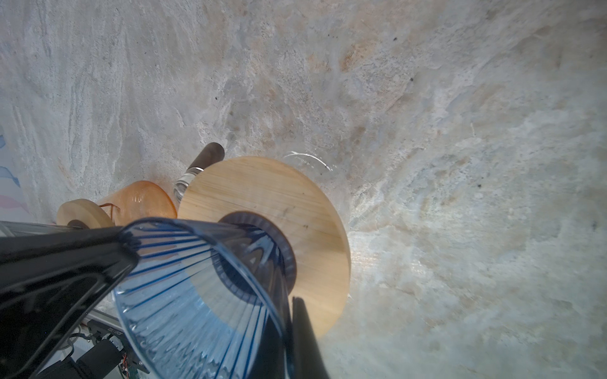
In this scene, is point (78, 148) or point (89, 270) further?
point (78, 148)

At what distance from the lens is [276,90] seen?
0.225 m

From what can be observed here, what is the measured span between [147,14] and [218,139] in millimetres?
165

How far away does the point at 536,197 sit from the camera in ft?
0.559

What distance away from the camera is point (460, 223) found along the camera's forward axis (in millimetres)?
193

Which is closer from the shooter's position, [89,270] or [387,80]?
[89,270]

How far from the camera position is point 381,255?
0.743 feet

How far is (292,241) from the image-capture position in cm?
11.8

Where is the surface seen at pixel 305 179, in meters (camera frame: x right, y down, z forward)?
(0.009, -0.005, 0.109)

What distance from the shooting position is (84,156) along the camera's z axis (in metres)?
0.373

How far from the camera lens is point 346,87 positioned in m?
0.201

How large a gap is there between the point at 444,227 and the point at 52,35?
589 millimetres

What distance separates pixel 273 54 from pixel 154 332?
0.233 metres

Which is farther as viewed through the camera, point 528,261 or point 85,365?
point 85,365

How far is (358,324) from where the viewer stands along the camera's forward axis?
0.256m

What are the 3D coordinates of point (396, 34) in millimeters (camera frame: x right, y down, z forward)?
(92, -122, 178)

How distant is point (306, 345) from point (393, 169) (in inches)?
7.14
